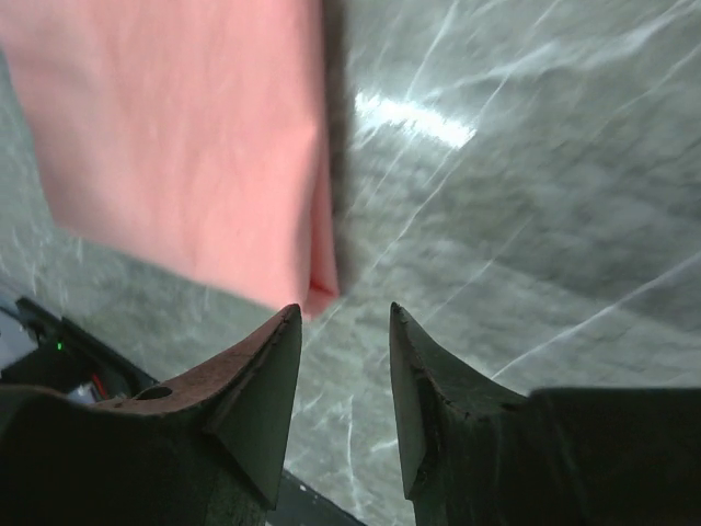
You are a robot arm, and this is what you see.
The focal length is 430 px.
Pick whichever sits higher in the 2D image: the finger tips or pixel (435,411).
The finger tips.
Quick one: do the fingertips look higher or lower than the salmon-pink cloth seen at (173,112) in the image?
Lower.
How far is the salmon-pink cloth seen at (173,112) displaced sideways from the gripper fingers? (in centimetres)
Left 7.8 cm.
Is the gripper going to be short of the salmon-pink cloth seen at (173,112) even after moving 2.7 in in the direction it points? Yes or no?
Yes.
